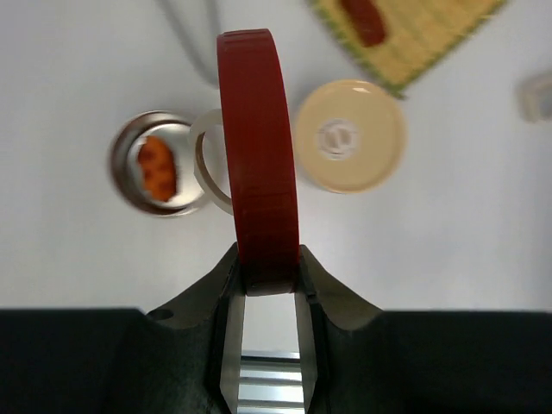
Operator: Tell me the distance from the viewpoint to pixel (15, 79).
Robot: The camera is 15.1 inches from pixel (15, 79).
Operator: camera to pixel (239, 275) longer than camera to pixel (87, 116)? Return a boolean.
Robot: False
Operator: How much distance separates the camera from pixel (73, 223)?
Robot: 15.6 inches.
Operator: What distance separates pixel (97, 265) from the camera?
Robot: It's about 15.8 inches away.
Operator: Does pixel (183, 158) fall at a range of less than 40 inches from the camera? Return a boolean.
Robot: True
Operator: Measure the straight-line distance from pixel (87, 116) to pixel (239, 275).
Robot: Estimated: 14.6 inches.
